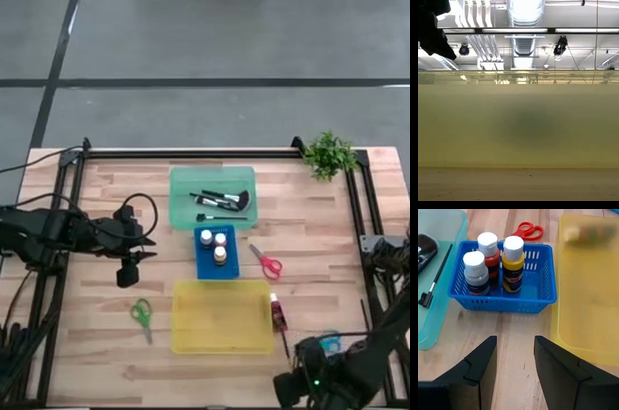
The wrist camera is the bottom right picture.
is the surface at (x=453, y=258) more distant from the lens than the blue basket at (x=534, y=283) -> Nope.
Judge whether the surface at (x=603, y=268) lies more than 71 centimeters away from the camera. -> Nope.
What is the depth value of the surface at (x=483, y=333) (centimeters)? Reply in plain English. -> The z-distance from the camera to the surface at (x=483, y=333) is 28.2 centimeters.
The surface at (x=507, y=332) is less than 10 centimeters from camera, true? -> Nope.
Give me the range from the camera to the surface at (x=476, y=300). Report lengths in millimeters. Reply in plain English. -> From where the picture was taken, the surface at (x=476, y=300) is about 257 millimeters away.
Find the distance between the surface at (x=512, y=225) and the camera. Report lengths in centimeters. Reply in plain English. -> The distance from the camera to the surface at (x=512, y=225) is 41.6 centimeters.
